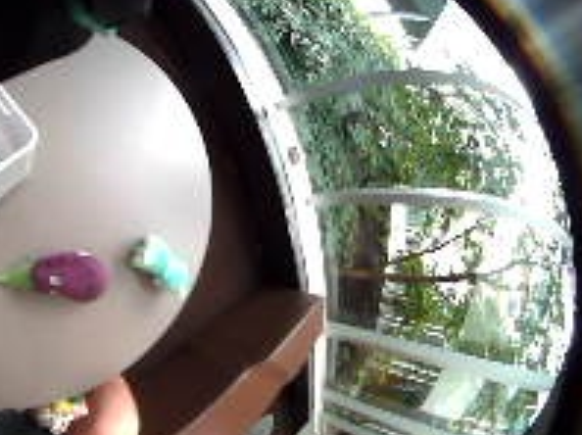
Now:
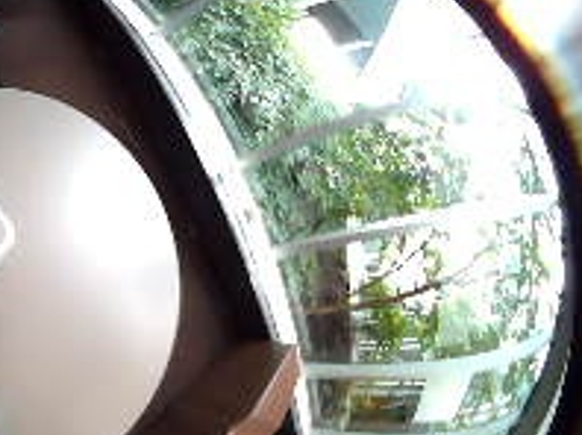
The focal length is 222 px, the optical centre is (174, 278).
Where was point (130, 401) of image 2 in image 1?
[148, 319]
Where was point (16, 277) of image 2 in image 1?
[41, 184]
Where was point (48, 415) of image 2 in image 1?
[63, 324]
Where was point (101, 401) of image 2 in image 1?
[118, 315]
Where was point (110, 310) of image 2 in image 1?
[135, 223]
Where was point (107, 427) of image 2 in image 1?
[121, 343]
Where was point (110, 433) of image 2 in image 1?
[123, 349]
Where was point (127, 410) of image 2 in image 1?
[144, 328]
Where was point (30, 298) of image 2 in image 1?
[55, 204]
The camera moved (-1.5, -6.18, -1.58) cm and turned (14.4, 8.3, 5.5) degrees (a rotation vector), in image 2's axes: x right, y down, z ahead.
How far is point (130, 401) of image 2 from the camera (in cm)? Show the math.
In image 1: (148, 319)
Lens distortion: too large to triangulate
Estimated depth ≈ 48.7 cm
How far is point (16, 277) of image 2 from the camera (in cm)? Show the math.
In image 1: (41, 184)
Lens distortion: too large to triangulate
Estimated depth ≈ 37.6 cm
